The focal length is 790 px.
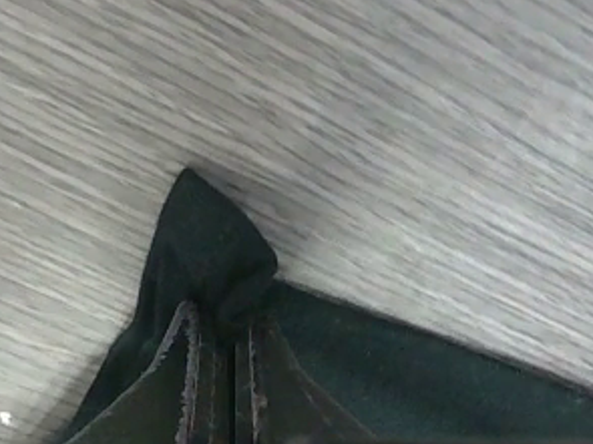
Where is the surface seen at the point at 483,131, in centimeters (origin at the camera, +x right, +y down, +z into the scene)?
(3.1, -1.5, 13.6)

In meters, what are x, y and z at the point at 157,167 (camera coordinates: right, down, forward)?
(-0.024, -0.009, 0.137)

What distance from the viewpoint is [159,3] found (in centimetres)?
12.3

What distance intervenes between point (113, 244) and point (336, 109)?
0.156ft

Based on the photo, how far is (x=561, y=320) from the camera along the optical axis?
15.6cm

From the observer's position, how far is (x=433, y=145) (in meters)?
0.137

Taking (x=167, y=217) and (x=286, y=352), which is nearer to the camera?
(x=286, y=352)

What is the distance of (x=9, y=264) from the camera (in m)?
0.145

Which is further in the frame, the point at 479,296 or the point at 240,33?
the point at 479,296

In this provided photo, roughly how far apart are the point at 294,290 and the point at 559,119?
5.6 centimetres

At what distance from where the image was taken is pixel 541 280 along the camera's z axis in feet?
0.496

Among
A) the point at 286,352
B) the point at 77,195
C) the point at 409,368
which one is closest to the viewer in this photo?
the point at 286,352

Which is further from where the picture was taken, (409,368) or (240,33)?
(409,368)

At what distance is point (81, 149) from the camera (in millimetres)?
134

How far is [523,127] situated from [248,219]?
50 mm

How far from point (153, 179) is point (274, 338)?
0.036 meters

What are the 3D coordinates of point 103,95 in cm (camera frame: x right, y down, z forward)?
(-3.2, -2.1, 13.0)

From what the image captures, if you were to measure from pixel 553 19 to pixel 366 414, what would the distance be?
0.278 feet

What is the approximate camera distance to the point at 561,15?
127 mm

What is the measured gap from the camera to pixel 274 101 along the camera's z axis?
0.132 metres

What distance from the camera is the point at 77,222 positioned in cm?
14.1

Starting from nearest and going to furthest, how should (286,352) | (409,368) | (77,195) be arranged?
(286,352) → (77,195) → (409,368)

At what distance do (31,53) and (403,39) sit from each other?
60 mm
